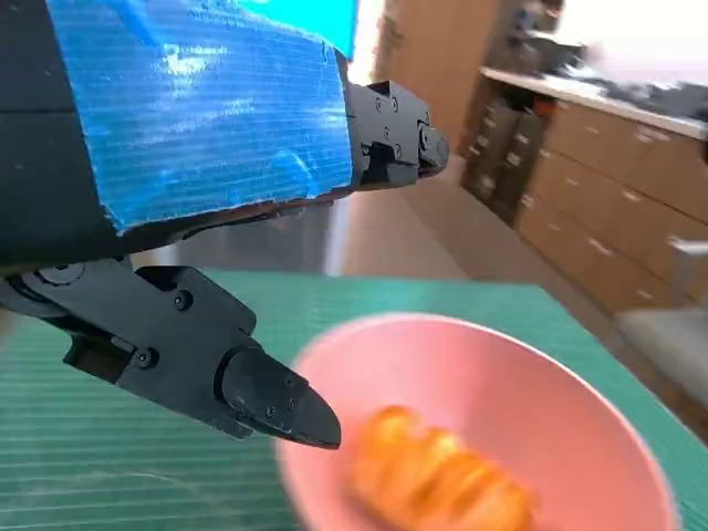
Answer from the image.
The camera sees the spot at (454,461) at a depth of 25.5 cm.
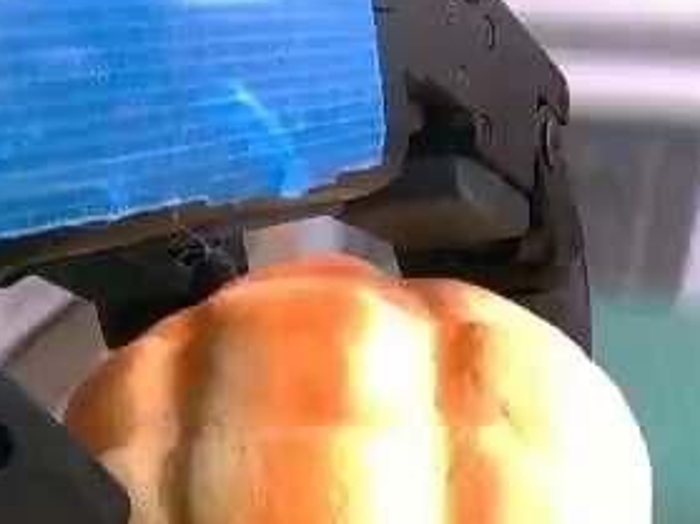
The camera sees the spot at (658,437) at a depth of 36.7 cm.
